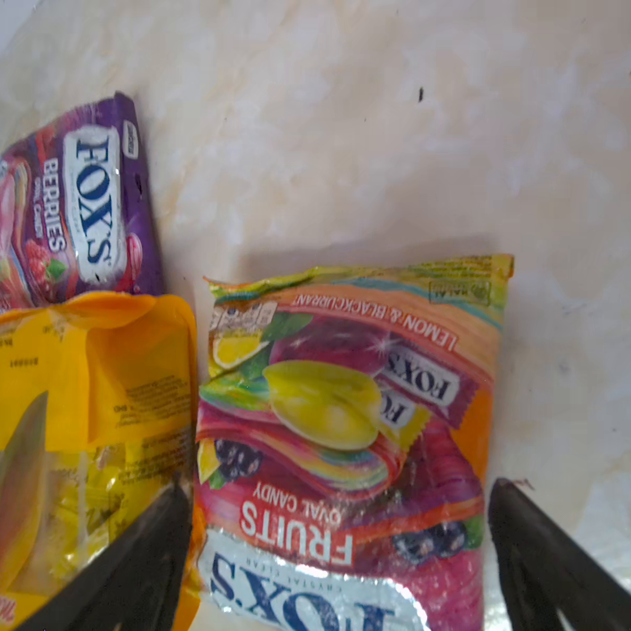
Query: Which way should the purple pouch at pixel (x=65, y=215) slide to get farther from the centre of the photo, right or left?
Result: Left
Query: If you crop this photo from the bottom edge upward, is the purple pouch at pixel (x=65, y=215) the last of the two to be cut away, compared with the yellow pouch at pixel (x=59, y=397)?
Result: Yes
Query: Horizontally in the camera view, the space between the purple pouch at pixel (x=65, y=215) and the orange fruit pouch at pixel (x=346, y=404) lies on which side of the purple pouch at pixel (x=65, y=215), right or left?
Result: Right
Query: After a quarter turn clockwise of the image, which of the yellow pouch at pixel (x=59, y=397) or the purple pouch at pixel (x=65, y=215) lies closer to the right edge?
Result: The purple pouch
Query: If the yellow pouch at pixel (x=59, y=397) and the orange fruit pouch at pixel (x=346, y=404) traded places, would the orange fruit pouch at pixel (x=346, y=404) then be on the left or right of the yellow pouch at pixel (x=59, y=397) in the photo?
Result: Left
